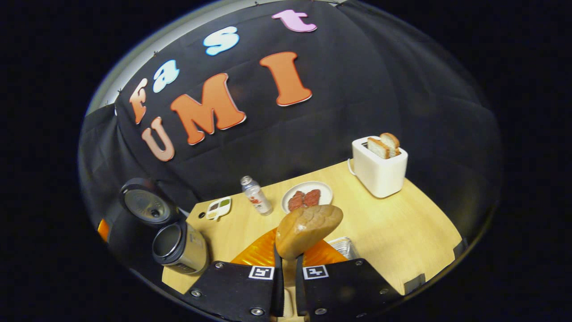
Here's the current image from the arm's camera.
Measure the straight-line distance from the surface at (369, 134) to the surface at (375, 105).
That's roughly 18.4cm.

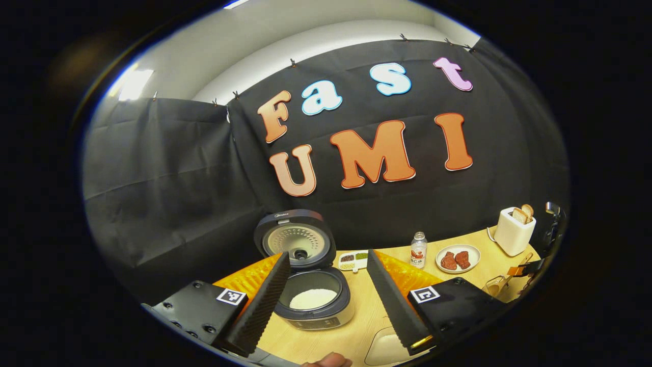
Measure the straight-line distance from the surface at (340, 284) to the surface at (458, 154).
That's roughly 77.4cm.

